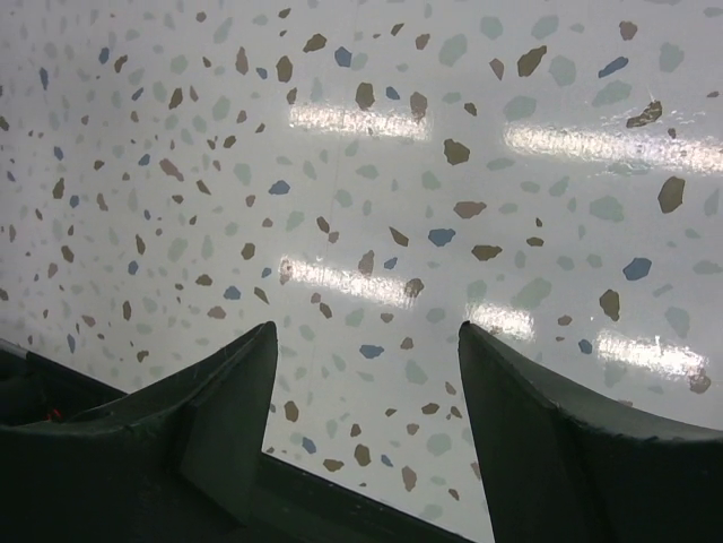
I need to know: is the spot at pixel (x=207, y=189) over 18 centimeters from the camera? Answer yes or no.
Yes.
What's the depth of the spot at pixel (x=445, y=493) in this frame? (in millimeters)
334 millimeters.
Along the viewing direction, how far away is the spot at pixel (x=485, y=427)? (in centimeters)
11.5 centimeters.
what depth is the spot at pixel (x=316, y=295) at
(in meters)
0.352 meters.
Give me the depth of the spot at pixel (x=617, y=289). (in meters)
0.269 meters.
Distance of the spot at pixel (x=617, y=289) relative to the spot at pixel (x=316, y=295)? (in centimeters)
21.0 centimeters.
